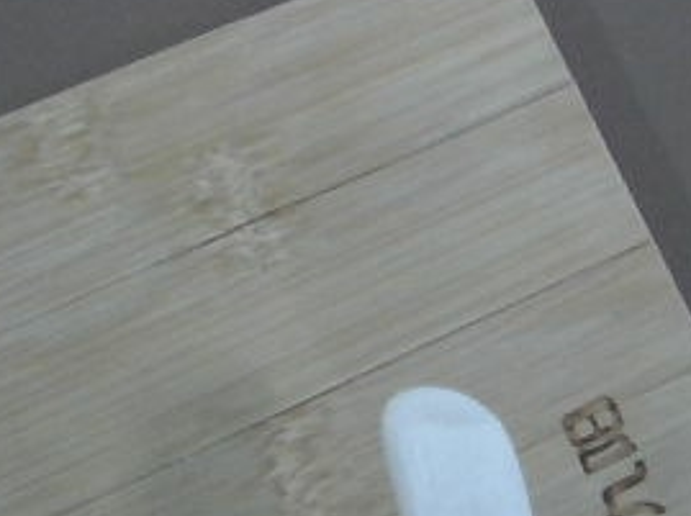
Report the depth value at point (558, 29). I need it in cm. 22.5 cm
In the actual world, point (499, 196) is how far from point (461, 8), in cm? 3.5 cm
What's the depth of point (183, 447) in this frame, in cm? 19.3 cm
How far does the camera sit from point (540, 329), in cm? 20.2 cm
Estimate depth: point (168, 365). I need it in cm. 19.6 cm
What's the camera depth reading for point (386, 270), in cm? 20.1 cm
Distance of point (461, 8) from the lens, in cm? 21.1 cm
